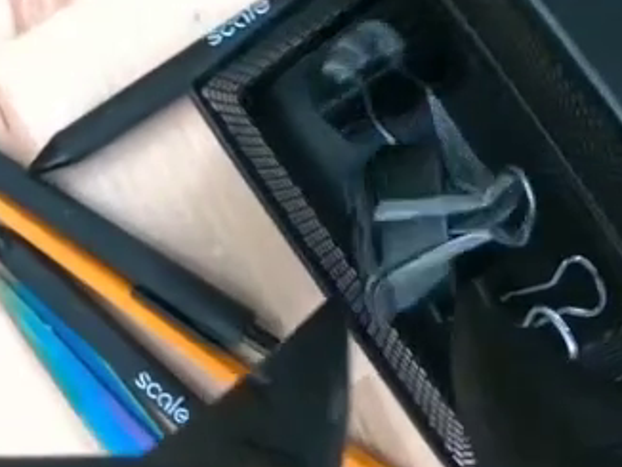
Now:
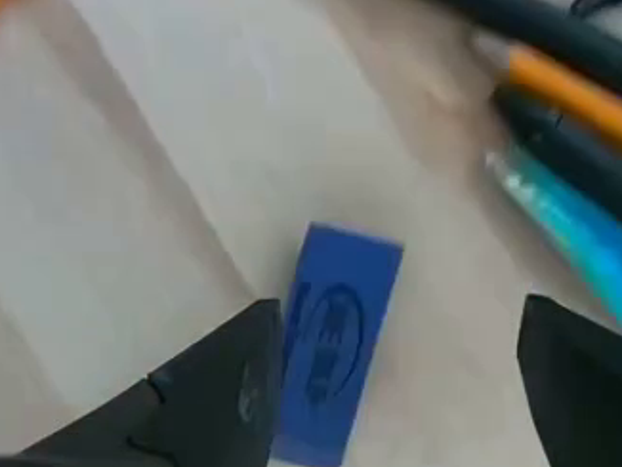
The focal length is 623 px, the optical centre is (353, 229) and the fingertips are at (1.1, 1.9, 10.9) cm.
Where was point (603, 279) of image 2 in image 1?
[55, 360]
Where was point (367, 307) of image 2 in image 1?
out of view
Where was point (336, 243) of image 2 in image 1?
out of view
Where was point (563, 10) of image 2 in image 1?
[23, 172]
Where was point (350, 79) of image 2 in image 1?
out of view
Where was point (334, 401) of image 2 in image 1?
out of view
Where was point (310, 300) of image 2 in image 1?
out of view
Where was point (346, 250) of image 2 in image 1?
out of view
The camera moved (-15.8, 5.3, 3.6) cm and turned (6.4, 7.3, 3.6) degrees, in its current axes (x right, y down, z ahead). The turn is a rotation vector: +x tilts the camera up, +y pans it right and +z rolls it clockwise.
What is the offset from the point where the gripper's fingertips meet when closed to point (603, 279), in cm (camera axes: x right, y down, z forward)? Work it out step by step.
In image 1: (55, 360)
Lens distortion: small
Corrected for the turn = (55, 360) rotated by (-6.4, -7.3, -3.6) degrees = (-50, 471)
Shift in x = -50 - 603 = -653 px
Pixels from centre = -50 - 353 = -403 px
Depth = (focal length * move right - pixels from centre * move ahead) / shift = (623 * (-15.8) - (-403) * 3.6) / (-653) = (-9843.4 - (-1450.8)) / (-653) = -8392.6 / (-653) = 12.9 cm
Right of the camera = (x - centre x) * depth / focal length = (603 - 353) * 12.9 / 623 = 5.2 cm
Down from the camera = (y - centre y) * depth / focal length = (279 - 229) * 12.9 / 623 = 1.0 cm
From the fingertips = (right, down, depth) - fingertips = (5.2, 1.0, 12.9) - (1.1, 1.9, 10.9) = (4.1, -0.9, 2.0) cm
Would closing now pinch that exact spot? no
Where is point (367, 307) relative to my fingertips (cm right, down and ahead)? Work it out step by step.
In image 1: out of view, so can't triangulate
Depth by eye: about 12.0 cm
Right of the camera = (x - centre x) * depth / focal length = (367 - 353) * 12.0 / 623 = 0.3 cm
Down from the camera = (y - centre y) * depth / focal length = (307 - 229) * 12.0 / 623 = 1.5 cm
From the fingertips = (right, down, depth) - fingertips = (0.3, 1.5, 12.0) - (1.1, 1.9, 10.9) = (-0.8, -0.4, 1.1) cm
Would closing now pinch that exact spot? maybe
